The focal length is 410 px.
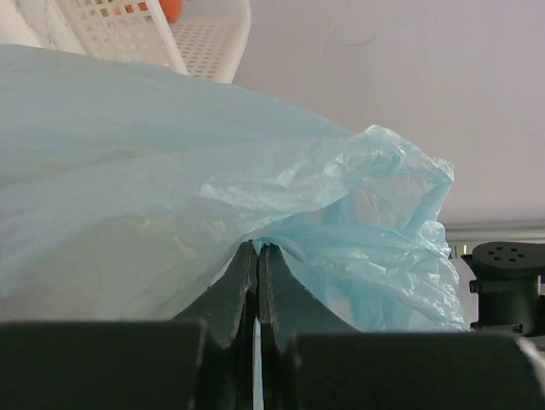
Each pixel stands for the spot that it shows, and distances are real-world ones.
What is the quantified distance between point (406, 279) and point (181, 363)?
11.7 centimetres

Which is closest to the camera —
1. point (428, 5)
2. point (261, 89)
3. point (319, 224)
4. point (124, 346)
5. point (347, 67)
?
point (124, 346)

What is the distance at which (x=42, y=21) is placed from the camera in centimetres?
32.7

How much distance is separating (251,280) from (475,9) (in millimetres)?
542

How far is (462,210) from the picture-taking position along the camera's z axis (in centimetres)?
74.2

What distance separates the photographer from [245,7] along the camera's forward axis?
52.5cm

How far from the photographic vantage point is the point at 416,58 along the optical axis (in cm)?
56.1

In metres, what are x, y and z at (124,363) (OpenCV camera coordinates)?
(-0.012, 0.012, 0.032)

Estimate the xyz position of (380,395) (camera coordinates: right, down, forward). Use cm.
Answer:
(0.8, 1.4, 3.1)

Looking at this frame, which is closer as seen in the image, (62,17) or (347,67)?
(62,17)

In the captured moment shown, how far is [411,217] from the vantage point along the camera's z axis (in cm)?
14.3

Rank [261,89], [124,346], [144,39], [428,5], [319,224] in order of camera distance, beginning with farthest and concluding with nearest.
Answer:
[261,89] > [428,5] > [144,39] > [319,224] > [124,346]

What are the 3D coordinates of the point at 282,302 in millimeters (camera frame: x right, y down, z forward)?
(2, 21, 90)

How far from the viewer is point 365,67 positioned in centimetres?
58.2

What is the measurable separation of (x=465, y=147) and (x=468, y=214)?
6.10 inches

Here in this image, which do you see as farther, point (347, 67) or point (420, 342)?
point (347, 67)

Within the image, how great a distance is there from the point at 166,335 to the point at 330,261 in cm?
10.4

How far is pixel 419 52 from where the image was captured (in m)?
0.553

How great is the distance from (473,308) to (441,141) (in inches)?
12.03

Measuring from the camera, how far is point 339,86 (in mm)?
609

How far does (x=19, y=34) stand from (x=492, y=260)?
1.554 feet

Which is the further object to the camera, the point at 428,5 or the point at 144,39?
the point at 428,5

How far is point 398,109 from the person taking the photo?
2.031 ft
